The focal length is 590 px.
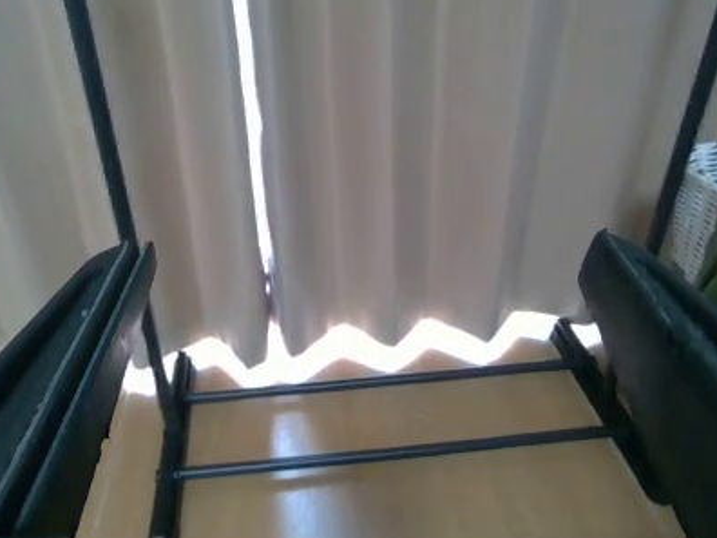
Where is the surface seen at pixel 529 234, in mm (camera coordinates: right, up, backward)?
(301, 61, -1079)

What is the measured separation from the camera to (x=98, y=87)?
647 mm

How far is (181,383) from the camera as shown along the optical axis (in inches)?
41.76

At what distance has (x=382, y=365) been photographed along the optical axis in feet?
3.712

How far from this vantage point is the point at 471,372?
3.648 feet

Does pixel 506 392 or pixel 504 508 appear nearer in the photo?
pixel 504 508

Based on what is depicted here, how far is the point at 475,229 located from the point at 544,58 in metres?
0.288

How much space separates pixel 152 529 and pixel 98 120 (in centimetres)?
56.4

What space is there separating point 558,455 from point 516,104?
55.7 cm

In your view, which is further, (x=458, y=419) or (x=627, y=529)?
(x=458, y=419)

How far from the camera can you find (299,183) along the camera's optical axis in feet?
3.098

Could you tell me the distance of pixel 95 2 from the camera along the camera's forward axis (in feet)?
2.490

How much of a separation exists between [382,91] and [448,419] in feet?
1.814

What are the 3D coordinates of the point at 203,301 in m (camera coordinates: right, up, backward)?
(-0.289, -0.060, -1.092)

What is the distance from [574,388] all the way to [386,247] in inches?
16.86

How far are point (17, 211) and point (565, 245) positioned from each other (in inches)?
36.22

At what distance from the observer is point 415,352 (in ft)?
3.786

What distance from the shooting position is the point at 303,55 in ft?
2.747

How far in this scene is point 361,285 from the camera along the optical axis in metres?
1.086

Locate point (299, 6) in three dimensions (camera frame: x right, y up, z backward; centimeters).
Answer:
(-8.0, 35.2, -80.2)
